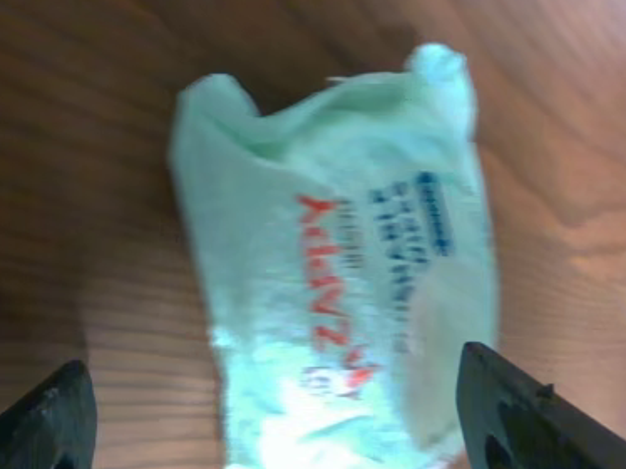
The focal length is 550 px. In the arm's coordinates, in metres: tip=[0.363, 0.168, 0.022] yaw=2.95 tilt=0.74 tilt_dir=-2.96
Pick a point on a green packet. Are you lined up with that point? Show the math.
Green packet: pixel (330, 193)
Going straight down, the gripper lands at: (169, 340)
Gap right in the image ≈ 0.024 m
Gap up in the image ≈ 0.033 m
Image right, in the arm's axes = (cos(yaw), sin(yaw)) = (cos(2.95), sin(2.95)) = (-0.982, 0.190)
Image up, in the arm's axes = (-sin(yaw), cos(yaw)) = (-0.190, -0.982)
Move = gap right × image right + gap up × image up = 0.024 × (-0.982, 0.190) + 0.033 × (-0.190, -0.982) = (-0.030, -0.028) m
New position = tip + move = (0.363, 0.168) + (-0.030, -0.028) = (0.333, 0.140) m
Distance to move = √((-0.030)² + (-0.028)²) = 0.041 m
Lined up (within 0.02 m)? 0.041 ≥ 0.02, so no
